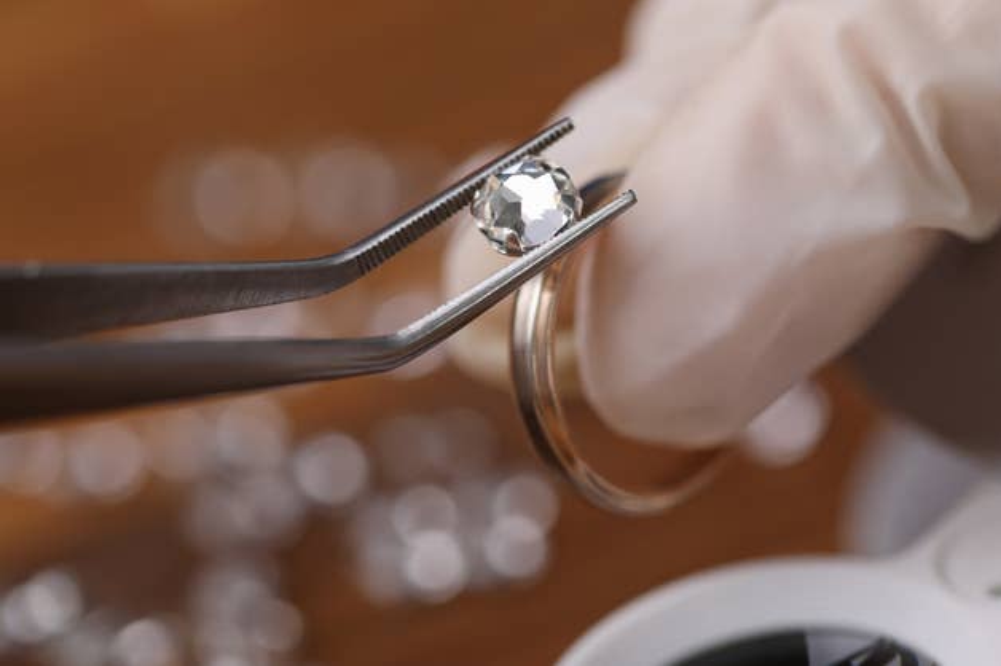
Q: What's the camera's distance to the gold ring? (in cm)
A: 13.0
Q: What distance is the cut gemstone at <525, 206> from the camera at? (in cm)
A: 12.4
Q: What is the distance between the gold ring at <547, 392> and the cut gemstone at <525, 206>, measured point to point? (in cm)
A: 1.3
